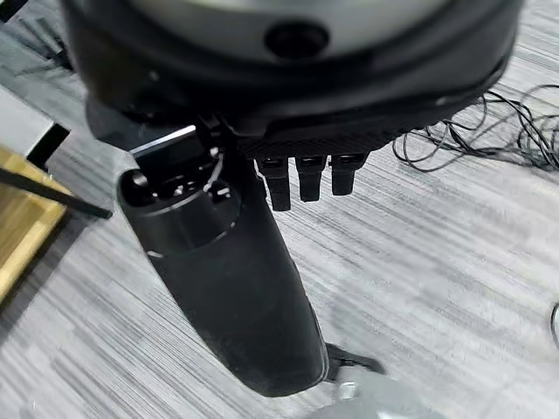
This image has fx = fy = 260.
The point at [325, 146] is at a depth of 0.071 meters.
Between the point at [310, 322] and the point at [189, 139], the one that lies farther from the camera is the point at [310, 322].
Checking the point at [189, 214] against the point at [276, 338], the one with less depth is the point at [189, 214].
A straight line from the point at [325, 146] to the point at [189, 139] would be 0.035 meters long.
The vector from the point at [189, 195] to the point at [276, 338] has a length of 0.058 meters.
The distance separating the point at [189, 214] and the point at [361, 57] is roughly 0.049 meters.
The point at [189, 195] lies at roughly 0.064 meters from the camera.
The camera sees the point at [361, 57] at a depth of 0.047 meters.
